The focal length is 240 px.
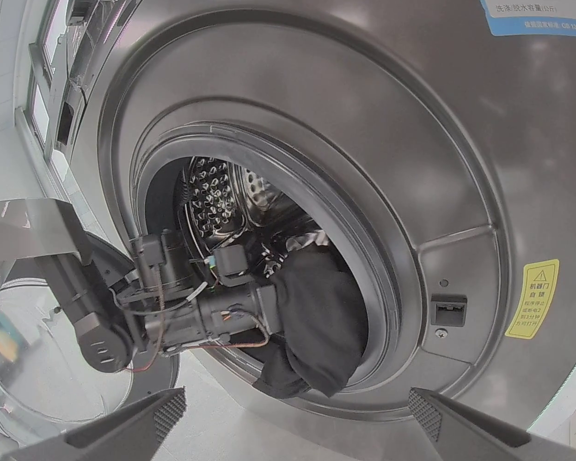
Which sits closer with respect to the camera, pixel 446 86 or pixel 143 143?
pixel 446 86

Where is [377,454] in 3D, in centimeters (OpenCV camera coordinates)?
(15.6, 37.6, 28.5)

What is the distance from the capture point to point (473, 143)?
80 mm

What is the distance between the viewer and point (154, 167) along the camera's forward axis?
19.9 cm

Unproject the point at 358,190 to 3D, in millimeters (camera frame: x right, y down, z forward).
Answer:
(37, -22, 125)

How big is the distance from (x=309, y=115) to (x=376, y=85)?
0.120ft

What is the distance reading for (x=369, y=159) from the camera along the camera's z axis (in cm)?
11.3

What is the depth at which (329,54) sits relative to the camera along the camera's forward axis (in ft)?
0.31

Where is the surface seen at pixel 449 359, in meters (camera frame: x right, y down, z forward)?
(0.117, 0.089, 0.135)

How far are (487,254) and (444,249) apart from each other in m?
0.02

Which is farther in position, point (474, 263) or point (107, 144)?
point (107, 144)

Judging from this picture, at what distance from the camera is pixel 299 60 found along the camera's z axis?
0.10 m

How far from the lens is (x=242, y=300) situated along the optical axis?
8.72 inches

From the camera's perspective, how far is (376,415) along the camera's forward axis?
220 millimetres

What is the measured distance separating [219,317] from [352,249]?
150mm

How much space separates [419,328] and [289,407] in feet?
1.05

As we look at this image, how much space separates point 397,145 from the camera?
0.332 feet

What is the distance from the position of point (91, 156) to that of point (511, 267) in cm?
41.1

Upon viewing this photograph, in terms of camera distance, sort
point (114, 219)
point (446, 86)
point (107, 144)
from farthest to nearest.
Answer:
point (114, 219) → point (107, 144) → point (446, 86)

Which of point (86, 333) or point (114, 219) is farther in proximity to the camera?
point (114, 219)

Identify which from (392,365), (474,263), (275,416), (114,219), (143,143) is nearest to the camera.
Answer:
(474,263)

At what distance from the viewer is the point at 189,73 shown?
0.14m

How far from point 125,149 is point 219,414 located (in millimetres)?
711
